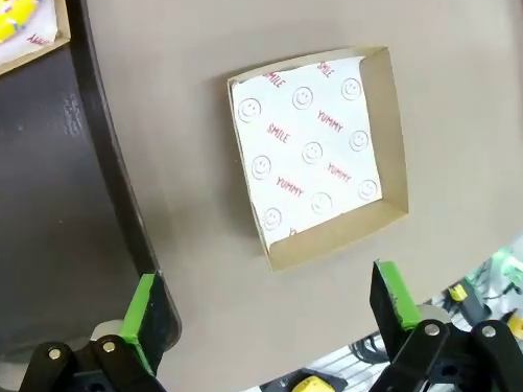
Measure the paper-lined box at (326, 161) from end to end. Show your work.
Real size ≈ 15.0 cm
Endpoints: (304, 56), (344, 244)
Size in pixels = sqrt((344 - 304)^2 + (244 - 56)^2) = 192 px
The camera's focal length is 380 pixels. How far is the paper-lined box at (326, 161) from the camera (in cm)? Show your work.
Depth = focal length * real size / size in pixels = 380 * 15.0 / 192 = 29.7 cm
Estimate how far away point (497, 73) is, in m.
0.371
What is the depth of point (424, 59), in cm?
32.5
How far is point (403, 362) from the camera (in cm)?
7.8
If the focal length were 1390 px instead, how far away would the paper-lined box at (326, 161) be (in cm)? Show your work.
Depth = focal length * real size / size in pixels = 1390 * 15.0 / 192 = 108.6 cm
